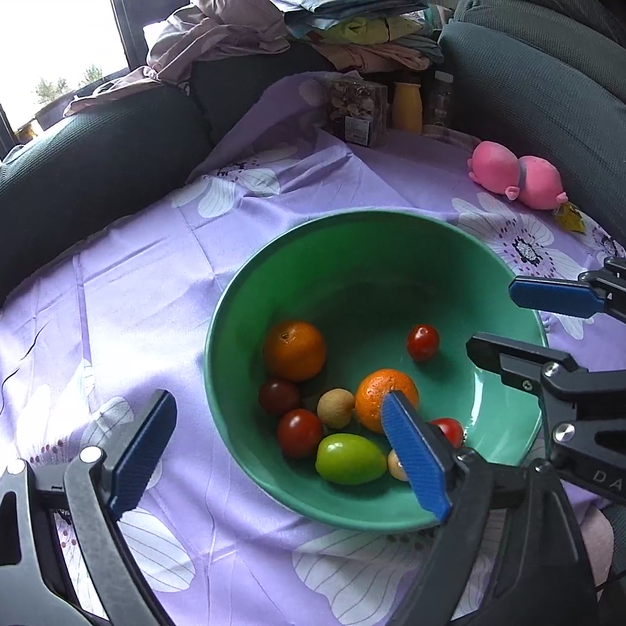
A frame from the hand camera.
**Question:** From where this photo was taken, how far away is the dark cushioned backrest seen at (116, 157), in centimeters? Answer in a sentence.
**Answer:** The distance from the camera to the dark cushioned backrest seen at (116, 157) is 38.2 cm.

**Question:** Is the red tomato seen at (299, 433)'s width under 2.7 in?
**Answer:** yes

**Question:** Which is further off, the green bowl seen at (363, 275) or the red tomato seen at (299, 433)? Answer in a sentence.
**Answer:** Depth comparison of the green bowl seen at (363, 275) and the red tomato seen at (299, 433): the farther is the green bowl.

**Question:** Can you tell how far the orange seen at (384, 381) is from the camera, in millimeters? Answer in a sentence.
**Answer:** From the lens, the orange seen at (384, 381) is about 174 mm away.

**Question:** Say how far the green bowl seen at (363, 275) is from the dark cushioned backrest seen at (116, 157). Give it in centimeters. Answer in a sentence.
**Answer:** The distance from the green bowl seen at (363, 275) to the dark cushioned backrest seen at (116, 157) is 43.5 cm.

